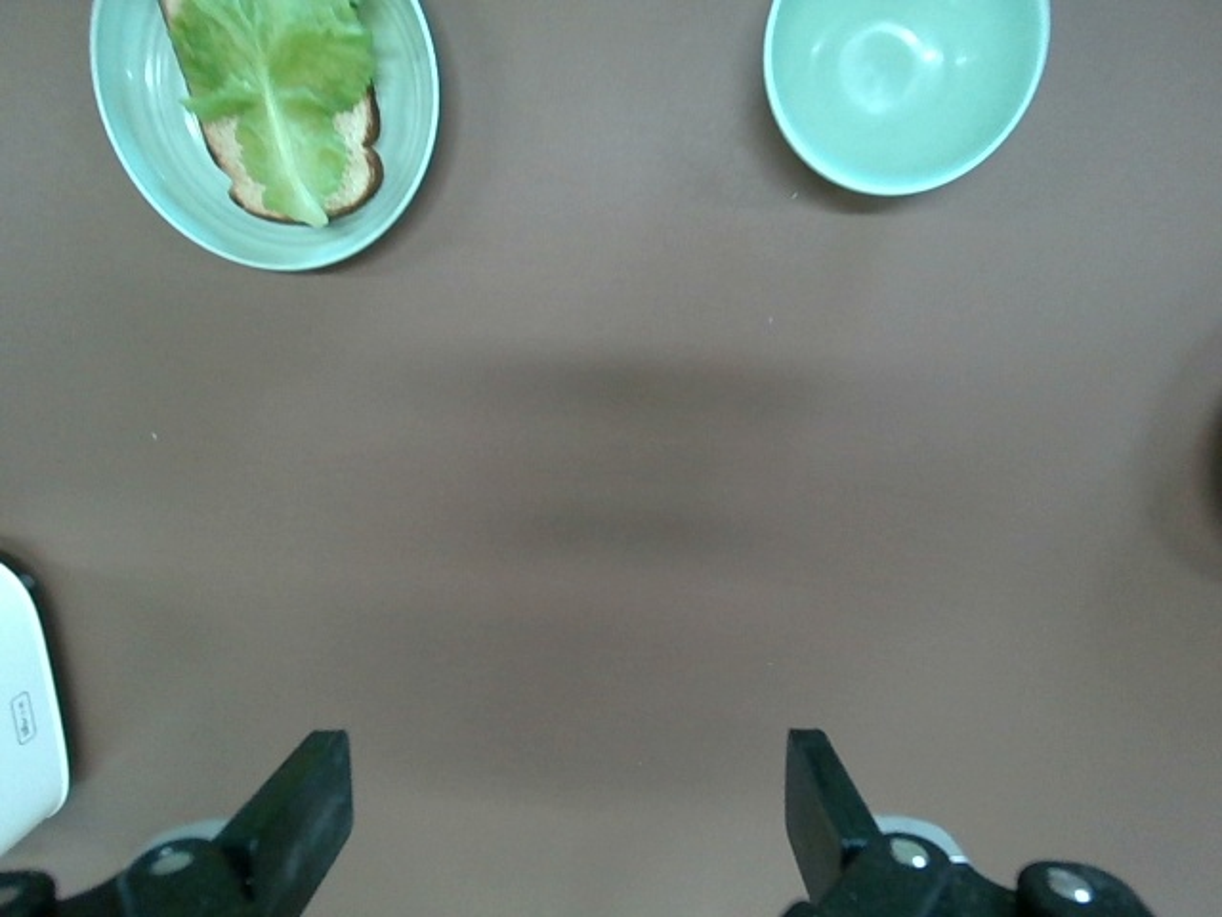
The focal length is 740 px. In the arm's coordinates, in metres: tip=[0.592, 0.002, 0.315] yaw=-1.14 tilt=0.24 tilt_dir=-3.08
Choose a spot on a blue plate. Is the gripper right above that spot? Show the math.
Blue plate: at (892, 94)
Where the gripper would land: (643, 411)
Gap right in the picture ≈ 0.139 m
Gap up in the picture ≈ 0.177 m
Picture right, in the arm's axes = (cos(yaw), sin(yaw)) = (cos(-1.14), sin(-1.14)) = (0.418, -0.909)
Picture up, in the arm's axes = (-sin(yaw), cos(yaw)) = (0.909, 0.418)
Move = gap right · picture right + gap up · picture up = 0.139 · (0.418, -0.909) + 0.177 · (0.909, 0.418) = (0.219, -0.052) m
Target = tip + move = (0.592, 0.002) + (0.219, -0.052) = (0.811, -0.050) m
Length of the move = √(0.219² + (-0.052)²) = 0.225 m
Lined up (within 0.02 m)? 0.225 ≥ 0.02, so no
